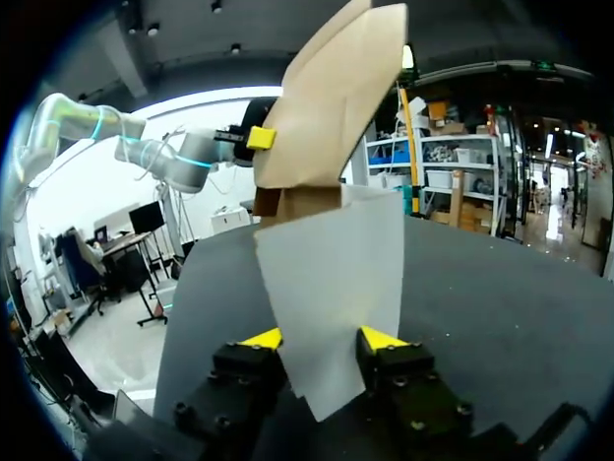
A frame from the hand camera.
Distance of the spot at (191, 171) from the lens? About 16.6 in.
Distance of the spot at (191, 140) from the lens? About 15.6 in.
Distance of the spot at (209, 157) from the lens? About 17.1 in.
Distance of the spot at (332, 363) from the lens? About 3.7 in.
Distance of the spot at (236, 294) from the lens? About 11.6 in.
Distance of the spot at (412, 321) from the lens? About 7.2 in.
